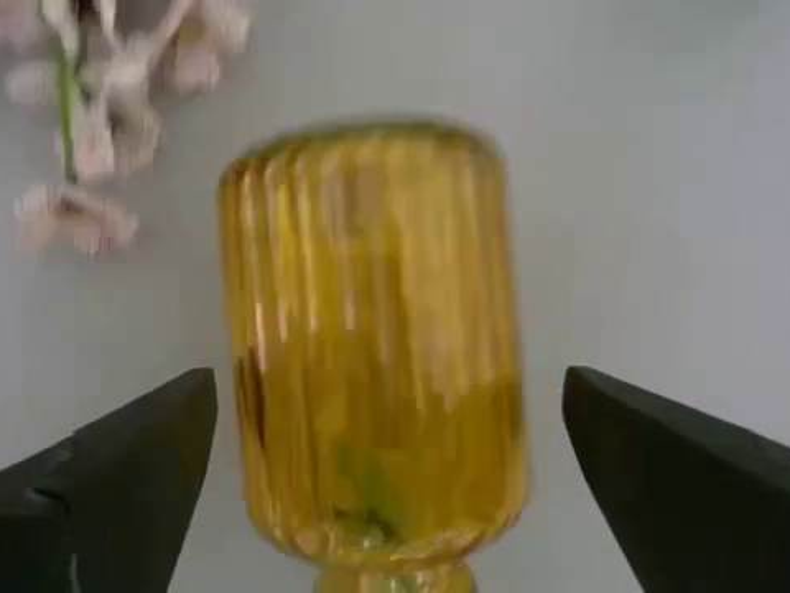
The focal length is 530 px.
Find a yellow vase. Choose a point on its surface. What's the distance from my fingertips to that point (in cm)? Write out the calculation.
Where the fingertips would meet: pixel (392, 389), depth ≈ 10.9 cm
Yellow vase: pixel (367, 270), depth ≈ 8.7 cm
Forward = object depth − fingertip depth = 8.7 − 10.9 = -2.2 cm
Right of the fingertips ≈ -0.6 cm
Down from the fingertips ≈ -2.3 cm
Total distance = √(forward² + right² + down²) = √((-2.2)² + (-0.6)² + (-2.3)²) = 3.2 cm
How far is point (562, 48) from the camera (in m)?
0.148
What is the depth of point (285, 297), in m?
0.091
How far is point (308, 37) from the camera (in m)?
0.144
